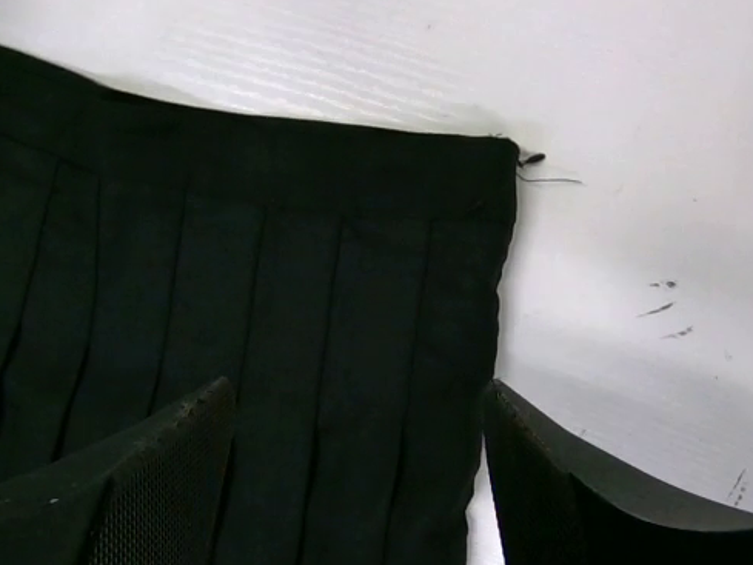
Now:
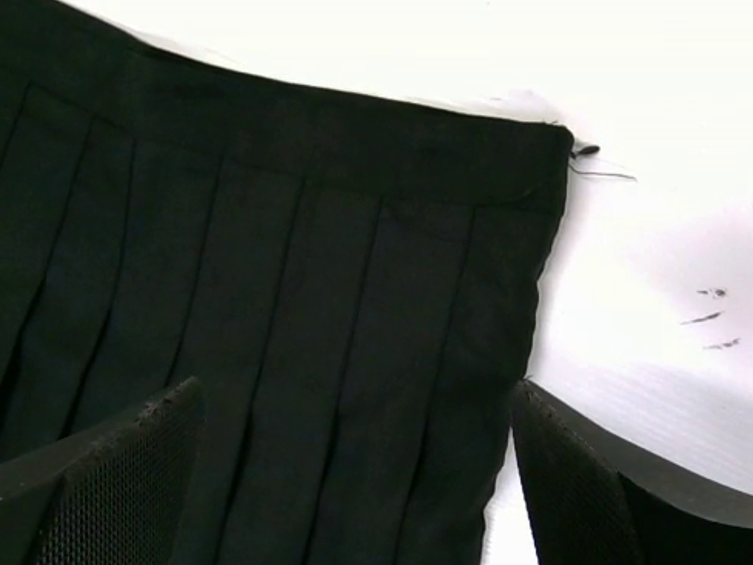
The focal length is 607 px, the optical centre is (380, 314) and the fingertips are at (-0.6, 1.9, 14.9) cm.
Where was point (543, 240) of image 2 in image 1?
[498, 248]
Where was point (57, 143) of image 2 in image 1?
[25, 188]
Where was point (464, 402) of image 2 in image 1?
[437, 408]
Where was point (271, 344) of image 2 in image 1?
[248, 366]
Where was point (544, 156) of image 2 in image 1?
[492, 167]
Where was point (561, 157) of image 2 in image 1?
[508, 168]
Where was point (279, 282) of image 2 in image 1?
[250, 306]
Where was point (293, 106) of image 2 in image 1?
[250, 137]
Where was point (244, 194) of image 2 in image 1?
[209, 225]
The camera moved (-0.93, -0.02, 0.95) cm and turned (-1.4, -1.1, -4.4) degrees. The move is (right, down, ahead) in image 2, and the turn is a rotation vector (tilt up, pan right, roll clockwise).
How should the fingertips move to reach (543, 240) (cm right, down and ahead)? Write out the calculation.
Match in image 1: (498, 248)
Lens distortion: small
Corrected for the turn = (498, 248) rotated by (1.4, 1.1, 4.4) degrees = (516, 242)
Shift in x = 516 - 543 = -27 px
Pixels from centre = 516 - 380 = 136 px
Depth = (focal length · move right - pixels from centre · move ahead) / shift = (607 · (-0.93) - 136 · 0.95) / (-27) = (-564.51 - 129.2) / (-27) = -693.71 / (-27) = 25.7 cm
Right of the camera = (x - centre x) · depth / focal length = (543 - 380) · 25.7 / 607 = 6.9 cm
Down from the camera = (y - centre y) · depth / focal length = (240 - 314) · 25.7 / 607 = -3.1 cm
Offset = (right, down, depth) - fingertips = (6.9, -3.1, 25.7) - (-0.6, 1.9, 14.9) = (7.5, -5.0, 10.8) cm
Is that point where the fingertips would close? no
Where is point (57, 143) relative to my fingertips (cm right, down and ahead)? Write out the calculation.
Match in image 1: (25, 188)
Lens distortion: small
Corrected for the turn = (25, 188) rotated by (1.4, 1.1, 4.4) degrees = (50, 148)
Shift in x = 50 - 57 = -7 px, too small to triangulate
Estimated depth ≈ 30.6 cm
Right of the camera ≈ -16.5 cm
Down from the camera ≈ -8.7 cm
Offset = (right, down, depth) - fingertips = (-16.5, -8.7, 30.6) - (-0.6, 1.9, 14.9) = (-15.9, -10.6, 15.7) cm
Is that point where the fingertips would close? no
